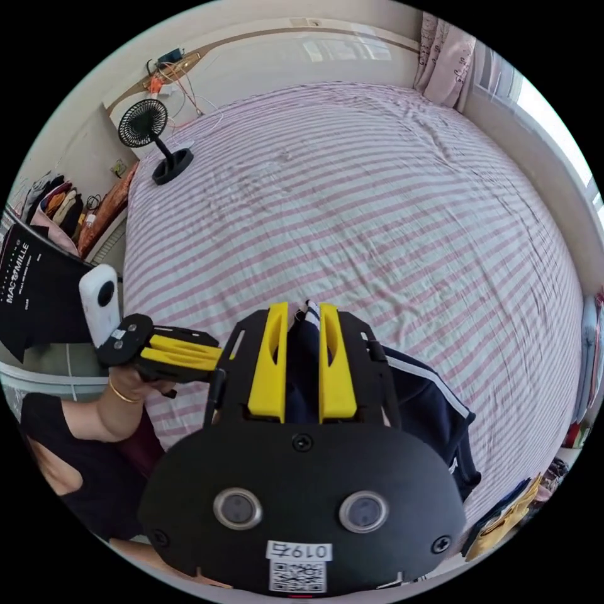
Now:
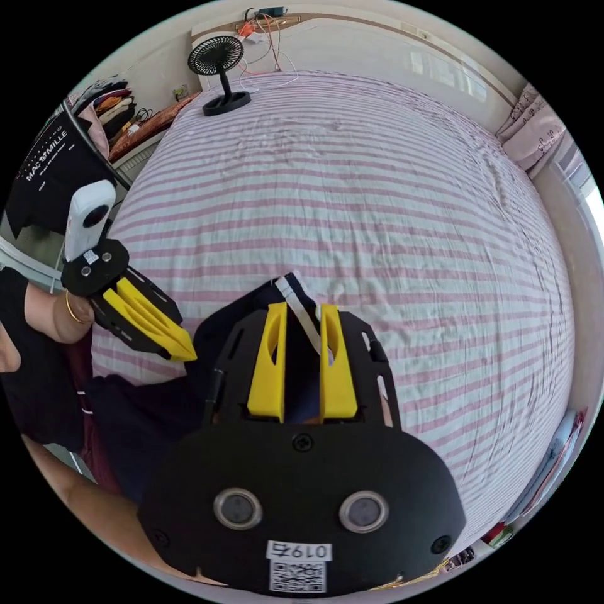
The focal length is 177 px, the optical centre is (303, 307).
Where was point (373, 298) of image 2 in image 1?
[381, 294]
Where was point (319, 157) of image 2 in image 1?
[288, 195]
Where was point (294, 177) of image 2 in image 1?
[278, 222]
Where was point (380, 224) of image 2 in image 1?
[362, 234]
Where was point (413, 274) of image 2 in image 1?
[401, 262]
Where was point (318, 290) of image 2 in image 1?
[340, 305]
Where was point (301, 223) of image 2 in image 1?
[304, 260]
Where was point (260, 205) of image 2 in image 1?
[264, 257]
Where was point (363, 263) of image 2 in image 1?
[362, 271]
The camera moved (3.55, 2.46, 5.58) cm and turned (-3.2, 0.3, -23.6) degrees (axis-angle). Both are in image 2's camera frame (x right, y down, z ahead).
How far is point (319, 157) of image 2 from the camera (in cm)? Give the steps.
In image 1: (288, 195)
Lens distortion: too large to triangulate
Depth ≈ 23.7 cm
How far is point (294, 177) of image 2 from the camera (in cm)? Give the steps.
In image 1: (278, 222)
Lens distortion: too large to triangulate
Depth ≈ 22.7 cm
